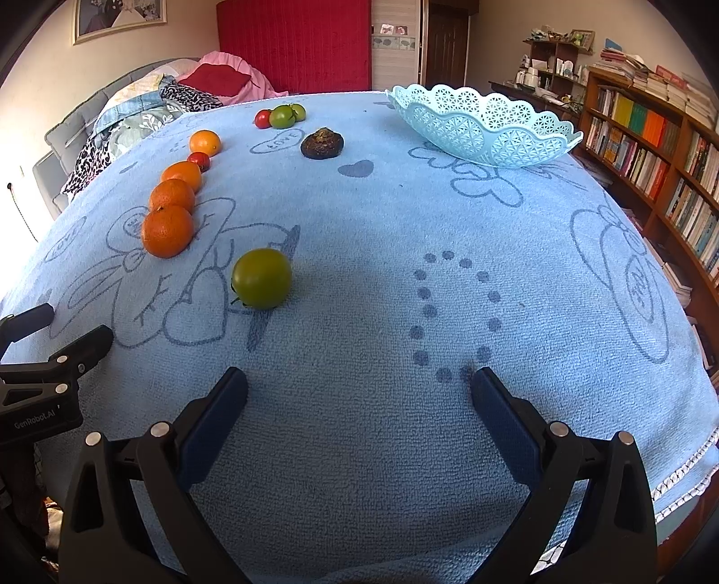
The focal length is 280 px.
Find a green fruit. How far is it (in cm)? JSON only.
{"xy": [263, 272], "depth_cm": 11.9}
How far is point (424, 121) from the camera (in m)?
0.194
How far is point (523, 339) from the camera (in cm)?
11.3
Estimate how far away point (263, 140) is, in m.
0.286
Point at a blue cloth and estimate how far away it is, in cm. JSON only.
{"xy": [432, 266], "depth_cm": 14.8}
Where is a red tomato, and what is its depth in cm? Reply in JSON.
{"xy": [263, 116], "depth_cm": 30.3}
